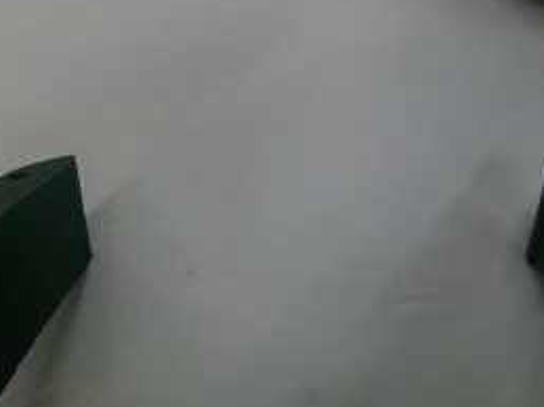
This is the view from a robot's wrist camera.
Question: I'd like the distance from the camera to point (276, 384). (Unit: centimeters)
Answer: 8.7 cm

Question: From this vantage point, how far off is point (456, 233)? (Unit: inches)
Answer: 3.9 in

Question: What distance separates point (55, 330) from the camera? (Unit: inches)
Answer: 3.6 in

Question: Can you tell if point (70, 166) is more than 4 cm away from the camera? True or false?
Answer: True

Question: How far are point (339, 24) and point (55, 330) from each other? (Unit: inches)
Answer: 3.9 in

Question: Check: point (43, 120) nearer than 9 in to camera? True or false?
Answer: True

